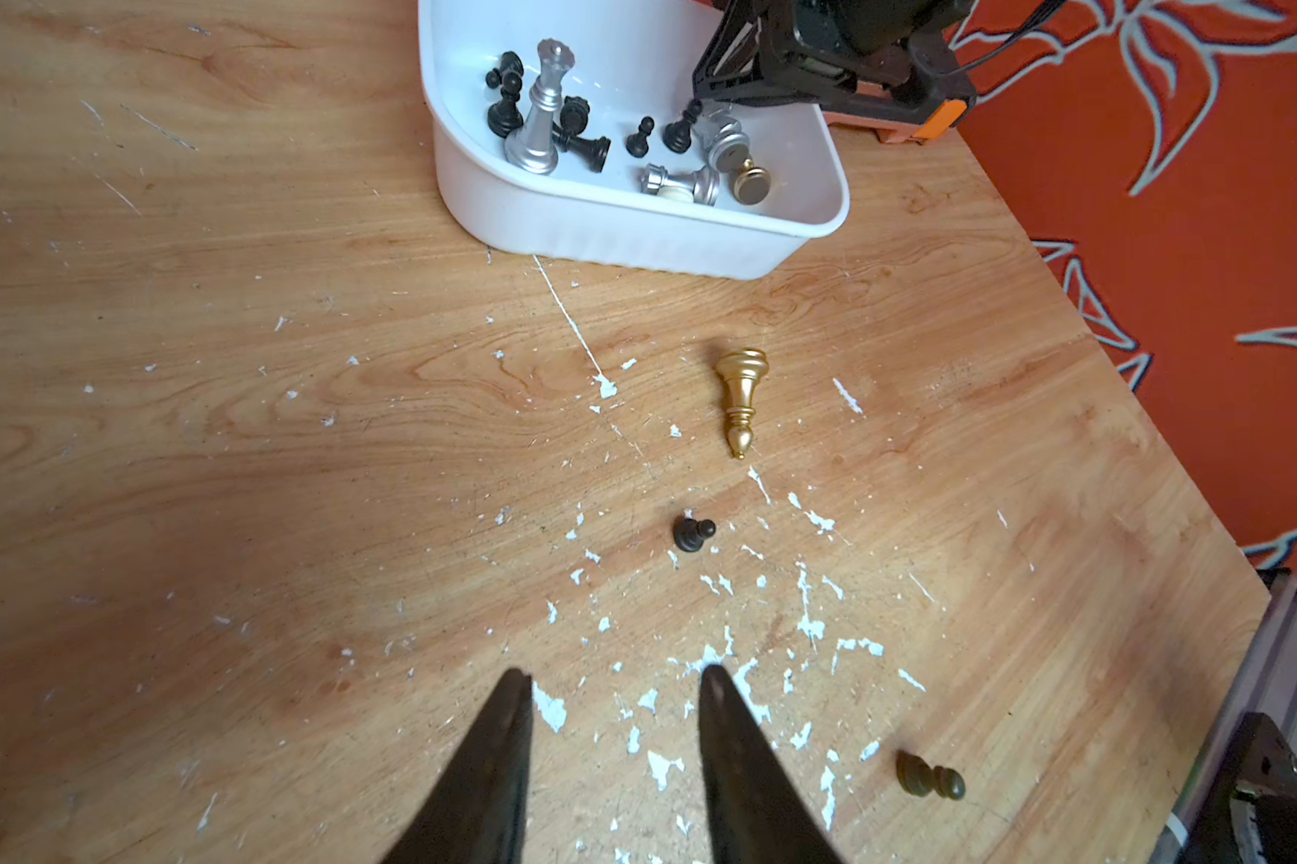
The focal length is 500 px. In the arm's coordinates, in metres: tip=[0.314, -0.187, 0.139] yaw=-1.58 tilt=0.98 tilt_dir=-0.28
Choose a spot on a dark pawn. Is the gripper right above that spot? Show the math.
Dark pawn: pixel (932, 781)
Going straight down, the gripper lands at: (496, 680)
Error right in the image ≈ 0.205 m
Error up in the image ≈ -0.041 m
Image right, in the arm's axes = (cos(yaw), sin(yaw)) = (cos(-1.58), sin(-1.58)) = (-0.009, -1.000)
Image up, in the arm's axes = (-sin(yaw), cos(yaw)) = (1.000, -0.009)
Move = error right × image right + error up × image up = 0.205 × (-0.009, -1.000) + (-0.041) × (1.000, -0.009) = (-0.043, -0.205) m
Goal = tip + move = (0.314, -0.187) + (-0.043, -0.205) = (0.271, -0.392) m
Distance to move = √((-0.043)² + (-0.205)²) = 0.209 m
Lined up (within 0.02 m)? 0.209 ≥ 0.02, so no
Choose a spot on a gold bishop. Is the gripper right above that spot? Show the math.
Gold bishop: pixel (739, 397)
Going straight down, the gripper lands at: (496, 680)
Error right in the image ≈ 0.119 m
Error up in the image ≈ 0.132 m
Image right, in the arm's axes = (cos(yaw), sin(yaw)) = (cos(-1.58), sin(-1.58)) = (-0.009, -1.000)
Image up, in the arm's axes = (-sin(yaw), cos(yaw)) = (1.000, -0.009)
Move = error right × image right + error up × image up = 0.119 × (-0.009, -1.000) + 0.132 × (1.000, -0.009) = (0.131, -0.120) m
Goal = tip + move = (0.314, -0.187) + (0.131, -0.120) = (0.445, -0.307) m
Distance to move = √(0.131² + (-0.120)²) = 0.178 m
Lined up (within 0.02 m)? 0.178 ≥ 0.02, so no
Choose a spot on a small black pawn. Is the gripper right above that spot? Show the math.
Small black pawn: pixel (691, 530)
Going straight down, the gripper lands at: (496, 680)
Error right in the image ≈ 0.085 m
Error up in the image ≈ 0.061 m
Image right, in the arm's axes = (cos(yaw), sin(yaw)) = (cos(-1.58), sin(-1.58)) = (-0.009, -1.000)
Image up, in the arm's axes = (-sin(yaw), cos(yaw)) = (1.000, -0.009)
Move = error right × image right + error up × image up = 0.085 × (-0.009, -1.000) + 0.061 × (1.000, -0.009) = (0.060, -0.086) m
Goal = tip + move = (0.314, -0.187) + (0.060, -0.086) = (0.374, -0.273) m
Distance to move = √(0.060² + (-0.086)²) = 0.105 m
Lined up (within 0.02 m)? 0.105 ≥ 0.02, so no
